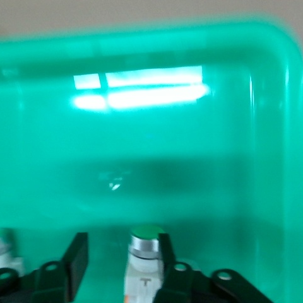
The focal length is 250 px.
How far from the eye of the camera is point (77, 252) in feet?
0.43

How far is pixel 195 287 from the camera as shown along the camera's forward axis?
0.352ft

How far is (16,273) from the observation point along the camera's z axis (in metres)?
0.10

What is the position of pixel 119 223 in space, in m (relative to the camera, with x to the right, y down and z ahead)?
(-0.027, 0.061, 0.207)

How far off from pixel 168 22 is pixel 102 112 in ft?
0.28

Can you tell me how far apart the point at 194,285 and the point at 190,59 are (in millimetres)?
149

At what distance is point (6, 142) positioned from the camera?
200mm

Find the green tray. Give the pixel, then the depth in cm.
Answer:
(274, 158), 18.4 cm

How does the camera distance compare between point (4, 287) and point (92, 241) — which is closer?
point (4, 287)

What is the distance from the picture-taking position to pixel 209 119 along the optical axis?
197mm

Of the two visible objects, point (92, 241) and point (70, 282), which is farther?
point (92, 241)

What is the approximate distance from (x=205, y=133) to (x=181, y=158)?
2.8 centimetres

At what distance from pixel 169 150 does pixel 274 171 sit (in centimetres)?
7.9

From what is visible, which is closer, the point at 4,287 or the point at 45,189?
the point at 4,287

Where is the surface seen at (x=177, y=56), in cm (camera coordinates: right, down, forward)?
(1.9, -6.9, 18.2)

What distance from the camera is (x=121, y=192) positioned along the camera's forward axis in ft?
0.67

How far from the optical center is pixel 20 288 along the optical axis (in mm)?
102

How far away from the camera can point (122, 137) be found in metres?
0.20
